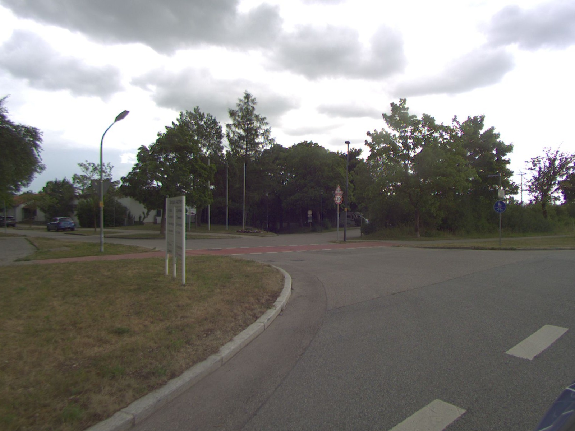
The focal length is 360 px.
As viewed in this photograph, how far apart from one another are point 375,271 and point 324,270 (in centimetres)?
137

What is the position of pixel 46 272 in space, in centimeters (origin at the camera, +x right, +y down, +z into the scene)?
(-574, 130, 858)

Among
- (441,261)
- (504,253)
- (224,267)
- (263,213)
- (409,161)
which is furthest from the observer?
(263,213)

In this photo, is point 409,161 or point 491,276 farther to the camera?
point 409,161

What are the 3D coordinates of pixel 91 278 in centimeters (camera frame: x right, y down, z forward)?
(-424, 131, 776)

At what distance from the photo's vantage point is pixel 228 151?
41.9 metres

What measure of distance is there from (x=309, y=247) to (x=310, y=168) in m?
33.6

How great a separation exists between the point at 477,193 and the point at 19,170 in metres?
32.6

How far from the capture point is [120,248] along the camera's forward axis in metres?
16.9

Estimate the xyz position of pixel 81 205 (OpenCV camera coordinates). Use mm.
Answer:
(-25445, -1120, 44228)

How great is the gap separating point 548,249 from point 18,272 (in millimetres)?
18812

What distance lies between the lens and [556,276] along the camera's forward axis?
8.33 metres

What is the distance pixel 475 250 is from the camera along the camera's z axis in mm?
14889

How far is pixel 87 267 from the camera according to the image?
936 centimetres

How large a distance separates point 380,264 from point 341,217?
61.7 meters

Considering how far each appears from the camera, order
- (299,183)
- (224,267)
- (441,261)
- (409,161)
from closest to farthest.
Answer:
(224,267)
(441,261)
(409,161)
(299,183)

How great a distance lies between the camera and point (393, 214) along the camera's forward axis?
2917cm

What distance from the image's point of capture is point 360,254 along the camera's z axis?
1396 cm

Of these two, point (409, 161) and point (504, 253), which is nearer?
point (504, 253)

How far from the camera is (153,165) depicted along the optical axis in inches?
1003

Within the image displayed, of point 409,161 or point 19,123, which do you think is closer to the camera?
point 19,123

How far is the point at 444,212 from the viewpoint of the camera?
2714cm

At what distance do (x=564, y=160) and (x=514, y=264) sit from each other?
3258cm
